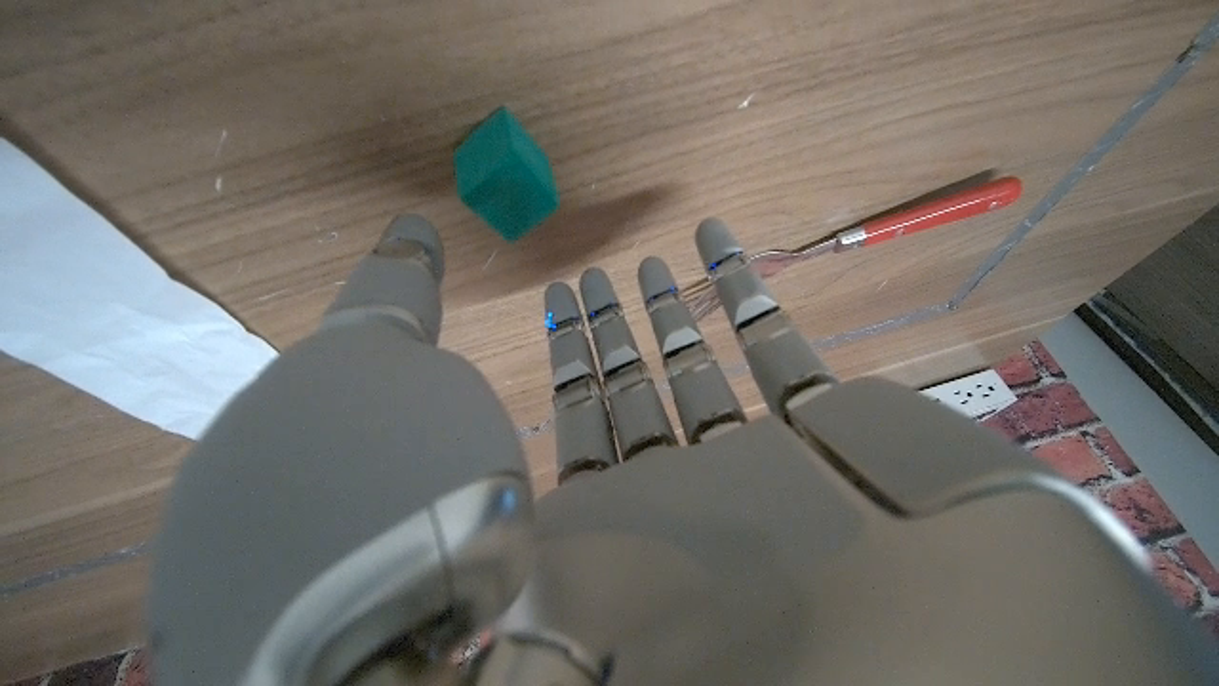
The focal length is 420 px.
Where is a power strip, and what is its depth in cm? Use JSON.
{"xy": [976, 393], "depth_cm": 53.4}
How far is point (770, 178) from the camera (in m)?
0.207
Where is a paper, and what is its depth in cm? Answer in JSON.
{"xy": [103, 322], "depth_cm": 17.2}
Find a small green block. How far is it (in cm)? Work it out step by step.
Location: (501, 164)
Edge pixels: (473, 211), (537, 147)
Span in pixels = √((537 − 473)² + (211 − 147)²) = 91 px
Real span ≈ 3.1 cm
Depth = focal length × real span ÷ span in pixels = 420 × 3.1 ÷ 91 = 14.3 cm
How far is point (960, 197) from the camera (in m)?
0.242
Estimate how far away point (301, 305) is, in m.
0.192
